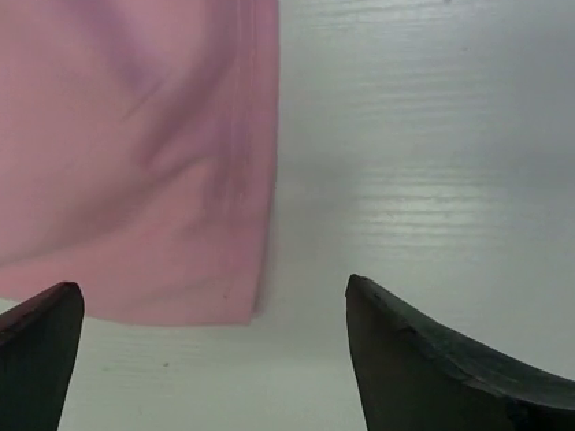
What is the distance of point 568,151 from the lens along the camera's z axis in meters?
0.229

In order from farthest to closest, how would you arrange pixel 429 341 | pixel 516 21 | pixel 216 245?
pixel 216 245, pixel 516 21, pixel 429 341

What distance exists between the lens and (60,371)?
126mm

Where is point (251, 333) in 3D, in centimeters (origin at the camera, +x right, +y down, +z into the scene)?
(-1.7, 5.5, 25.3)

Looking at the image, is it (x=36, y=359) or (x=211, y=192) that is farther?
(x=211, y=192)

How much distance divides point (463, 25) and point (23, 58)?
176mm

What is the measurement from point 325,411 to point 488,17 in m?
0.188

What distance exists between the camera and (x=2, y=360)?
93 millimetres

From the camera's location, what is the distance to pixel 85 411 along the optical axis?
26.7 centimetres

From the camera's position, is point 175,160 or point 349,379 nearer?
point 175,160

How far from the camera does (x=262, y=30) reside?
8.42 inches

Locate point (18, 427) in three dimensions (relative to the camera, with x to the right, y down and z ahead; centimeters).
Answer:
(-5.3, 4.2, 10.0)

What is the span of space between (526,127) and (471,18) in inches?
1.92

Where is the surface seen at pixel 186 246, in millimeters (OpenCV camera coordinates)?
(-45, 14, 240)

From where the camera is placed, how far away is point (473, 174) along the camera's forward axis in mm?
232

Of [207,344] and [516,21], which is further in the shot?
[207,344]

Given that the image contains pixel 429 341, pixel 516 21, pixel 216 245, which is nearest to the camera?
pixel 429 341

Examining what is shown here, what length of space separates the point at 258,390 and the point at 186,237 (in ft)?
0.279

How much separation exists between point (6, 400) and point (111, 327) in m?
0.163

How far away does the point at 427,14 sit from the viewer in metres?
0.213

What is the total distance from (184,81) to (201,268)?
83mm

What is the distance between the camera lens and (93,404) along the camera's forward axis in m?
0.266

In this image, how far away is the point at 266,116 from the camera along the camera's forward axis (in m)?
0.224
